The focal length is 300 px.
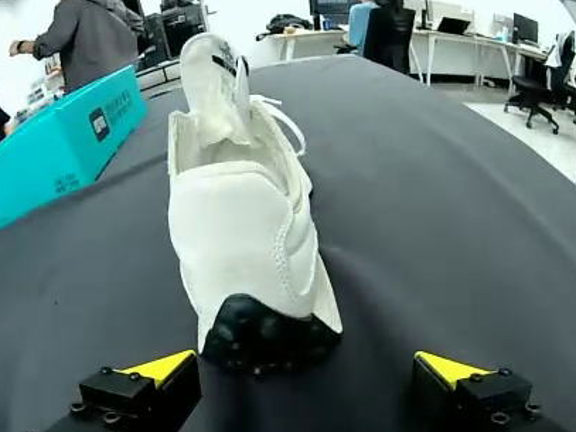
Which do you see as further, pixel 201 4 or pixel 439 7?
pixel 439 7

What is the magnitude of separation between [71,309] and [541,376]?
1.235ft

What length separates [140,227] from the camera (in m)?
0.292

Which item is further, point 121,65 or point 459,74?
point 459,74

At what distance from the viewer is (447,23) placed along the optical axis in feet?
7.664

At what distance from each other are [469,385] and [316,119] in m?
0.431

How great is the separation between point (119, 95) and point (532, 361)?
29.12 inches

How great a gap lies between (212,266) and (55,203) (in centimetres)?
44.3

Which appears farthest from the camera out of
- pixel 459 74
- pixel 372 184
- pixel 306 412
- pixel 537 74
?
pixel 459 74

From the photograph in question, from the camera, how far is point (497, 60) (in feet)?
9.525

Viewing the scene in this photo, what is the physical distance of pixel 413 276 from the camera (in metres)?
0.197

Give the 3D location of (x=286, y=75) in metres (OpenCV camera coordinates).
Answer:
(-0.008, -0.370, 0.729)

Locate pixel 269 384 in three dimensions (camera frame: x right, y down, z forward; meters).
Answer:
(-0.012, 0.097, 0.153)

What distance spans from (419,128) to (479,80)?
3.913 metres

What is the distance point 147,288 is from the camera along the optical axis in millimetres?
224

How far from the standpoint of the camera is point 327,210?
268 millimetres

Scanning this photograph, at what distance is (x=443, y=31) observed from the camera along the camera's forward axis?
2.439m

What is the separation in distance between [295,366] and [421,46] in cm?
348.1

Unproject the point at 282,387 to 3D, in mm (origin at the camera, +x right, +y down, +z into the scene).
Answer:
(-4, 97, 151)

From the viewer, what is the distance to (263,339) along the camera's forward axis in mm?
126

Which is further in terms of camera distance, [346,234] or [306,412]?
[346,234]

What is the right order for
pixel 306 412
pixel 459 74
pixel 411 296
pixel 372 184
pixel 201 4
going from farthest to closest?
pixel 459 74
pixel 201 4
pixel 372 184
pixel 411 296
pixel 306 412

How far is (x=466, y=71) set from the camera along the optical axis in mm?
3036
